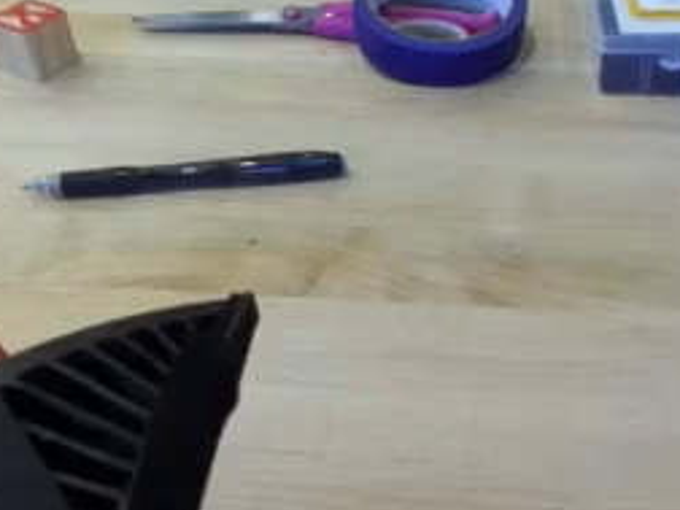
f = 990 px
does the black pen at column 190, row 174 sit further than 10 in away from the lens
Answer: yes
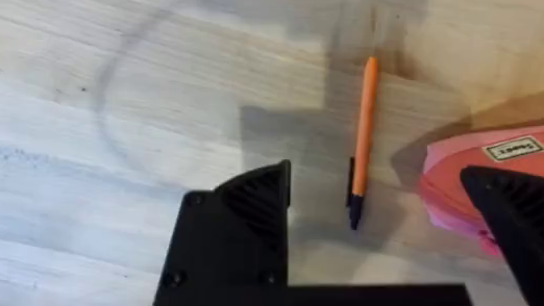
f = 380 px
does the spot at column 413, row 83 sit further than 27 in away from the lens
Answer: no
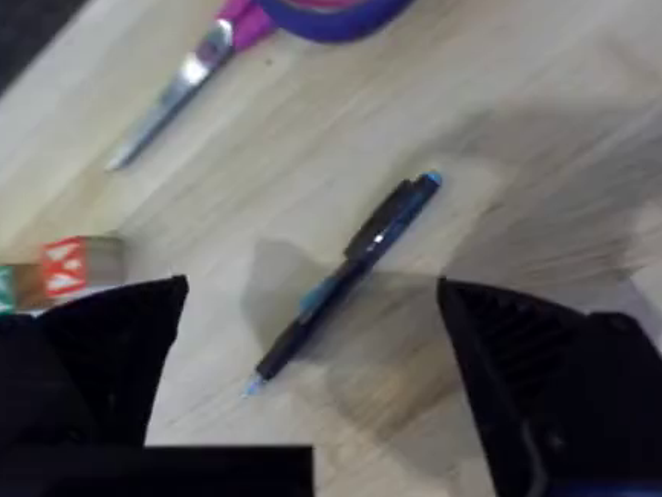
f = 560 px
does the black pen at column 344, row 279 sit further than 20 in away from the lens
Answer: no
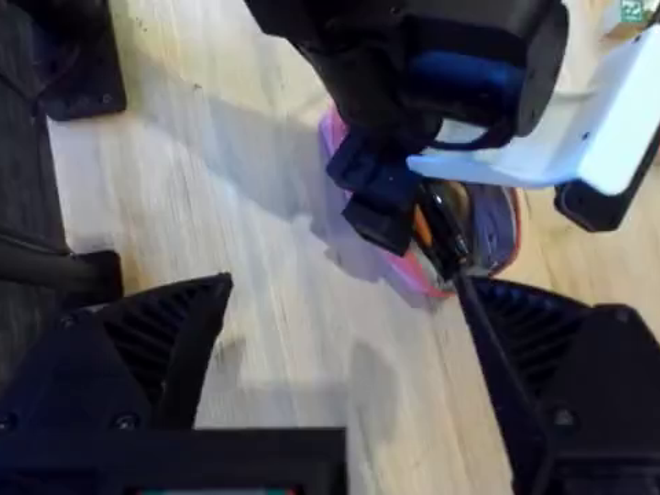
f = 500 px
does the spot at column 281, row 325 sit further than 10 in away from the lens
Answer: yes
